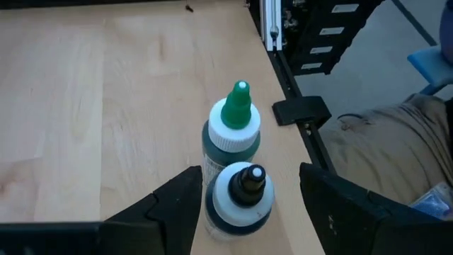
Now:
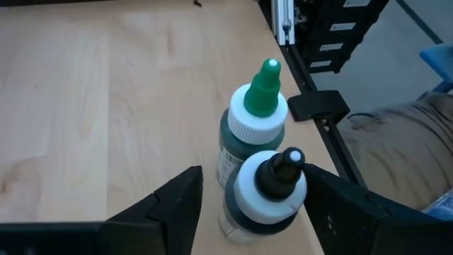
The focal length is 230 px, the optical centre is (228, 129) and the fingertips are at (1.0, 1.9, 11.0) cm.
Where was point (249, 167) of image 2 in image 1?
[223, 175]
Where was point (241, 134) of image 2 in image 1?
[219, 144]
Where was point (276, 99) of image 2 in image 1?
[248, 114]
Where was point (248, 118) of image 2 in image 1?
[225, 130]
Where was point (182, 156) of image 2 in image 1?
[172, 158]
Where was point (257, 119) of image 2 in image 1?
[233, 131]
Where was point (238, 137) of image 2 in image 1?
[216, 145]
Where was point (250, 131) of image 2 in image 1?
[227, 141]
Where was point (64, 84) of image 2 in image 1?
[59, 88]
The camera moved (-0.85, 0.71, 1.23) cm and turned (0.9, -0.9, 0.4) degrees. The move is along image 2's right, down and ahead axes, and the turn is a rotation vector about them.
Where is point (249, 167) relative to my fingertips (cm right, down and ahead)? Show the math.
Same point in image 1: (223, 175)
Lens distortion: small
Without the rotation = (223, 175) rotated by (-0.9, 0.9, -0.4) degrees = (227, 179)
Disparity in x = 227 − 249 = -22 px
Pixels from centre = 227 − 228 = -1 px
Depth = (focal length × move right − pixels from centre × move ahead) / disparity = (230 × (-0.85) − (-1) × 1.23) / (-22) = (-195.5 − (-1.23)) / (-22) = -194.27 / (-22) = 8.8 cm
Right of the camera = (x − centre x) × depth / focal length = (249 − 228) × 8.8 / 230 = 0.8 cm
Down from the camera = (y − centre y) × depth / focal length = (167 − 129) × 8.8 / 230 = 1.5 cm
Offset = (right, down, depth) − fingertips = (0.8, 1.5, 8.8) − (1.0, 1.9, 11.0) = (-0.2, -0.4, -2.2) cm
Would closing now pinch that exact spot? maybe
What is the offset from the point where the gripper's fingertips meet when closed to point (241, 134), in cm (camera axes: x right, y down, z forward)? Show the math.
Same point in image 1: (219, 144)
Lens distortion: small
Without the rotation = (219, 144) rotated by (-0.9, 0.9, -0.4) degrees = (223, 148)
Disparity in x = 223 − 241 = -18 px
Pixels from centre = 223 − 228 = -5 px
Depth = (focal length × move right − pixels from centre × move ahead) / disparity = (230 × (-0.85) − (-5) × 1.23) / (-18) = (-195.5 − (-6.15)) / (-18) = -189.35 / (-18) = 10.5 cm
Right of the camera = (x − centre x) × depth / focal length = (241 − 228) × 10.5 / 230 = 0.6 cm
Down from the camera = (y − centre y) × depth / focal length = (134 − 129) × 10.5 / 230 = 0.2 cm
Offset = (right, down, depth) − fingertips = (0.6, 0.2, 10.5) − (1.0, 1.9, 11.0) = (-0.4, -1.7, -0.5) cm
Would closing now pinch that exact spot? maybe
